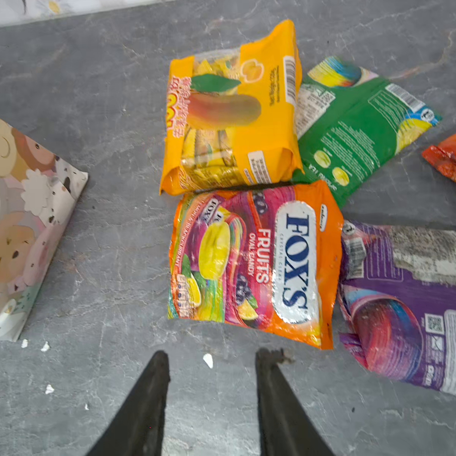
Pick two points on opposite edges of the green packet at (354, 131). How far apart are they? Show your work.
Actual size ≈ 12.1 cm
Edge pixels: (327, 182), (383, 77)
Size in the image = sqrt((383 - 327)^2 + (182 - 77)^2) = 119 px
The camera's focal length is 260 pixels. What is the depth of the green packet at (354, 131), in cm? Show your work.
Depth = focal length * actual size / size in the image = 260 * 12.1 / 119 = 26.4 cm
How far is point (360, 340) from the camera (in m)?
0.203
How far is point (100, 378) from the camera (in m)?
0.268
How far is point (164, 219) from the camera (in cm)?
30.6
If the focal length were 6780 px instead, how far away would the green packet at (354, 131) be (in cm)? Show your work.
Depth = focal length * actual size / size in the image = 6780 * 12.1 / 119 = 689.4 cm
